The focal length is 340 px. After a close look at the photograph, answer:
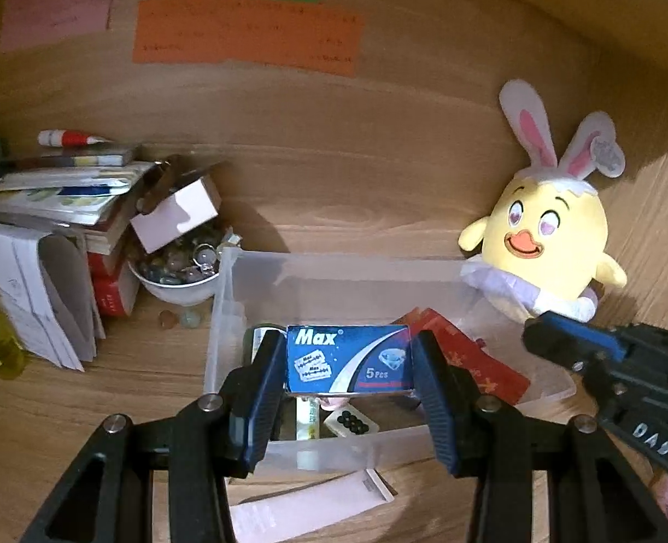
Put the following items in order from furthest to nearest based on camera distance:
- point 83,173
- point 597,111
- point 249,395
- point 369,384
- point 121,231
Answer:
point 597,111
point 121,231
point 83,173
point 369,384
point 249,395

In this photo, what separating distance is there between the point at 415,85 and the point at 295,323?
0.265m

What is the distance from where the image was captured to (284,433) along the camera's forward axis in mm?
214

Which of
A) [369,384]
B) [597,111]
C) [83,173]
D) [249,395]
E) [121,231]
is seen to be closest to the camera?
[249,395]

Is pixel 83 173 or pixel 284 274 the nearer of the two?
pixel 83 173

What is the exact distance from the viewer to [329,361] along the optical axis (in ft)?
0.391

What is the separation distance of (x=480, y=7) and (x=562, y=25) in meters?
0.127

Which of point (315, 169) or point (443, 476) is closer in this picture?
point (443, 476)

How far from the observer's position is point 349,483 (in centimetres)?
19.7

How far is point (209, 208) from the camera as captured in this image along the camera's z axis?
0.256 metres

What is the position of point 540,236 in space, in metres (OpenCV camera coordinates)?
(0.211, -0.034, 0.295)

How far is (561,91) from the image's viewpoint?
0.307m

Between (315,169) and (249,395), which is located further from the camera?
(315,169)

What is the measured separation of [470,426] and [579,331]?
12.9cm

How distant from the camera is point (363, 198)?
0.365 meters

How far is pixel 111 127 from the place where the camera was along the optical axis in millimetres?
250

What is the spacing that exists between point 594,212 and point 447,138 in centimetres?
18.4

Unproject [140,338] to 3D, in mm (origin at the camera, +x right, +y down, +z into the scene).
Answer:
(-175, 62, 264)

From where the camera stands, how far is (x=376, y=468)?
215 millimetres

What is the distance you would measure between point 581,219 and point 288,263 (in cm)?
29.3

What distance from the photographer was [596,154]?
281 mm

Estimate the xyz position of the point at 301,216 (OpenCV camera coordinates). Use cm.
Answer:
(-3.6, -5.9, 36.2)

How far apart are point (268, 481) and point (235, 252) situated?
174 millimetres
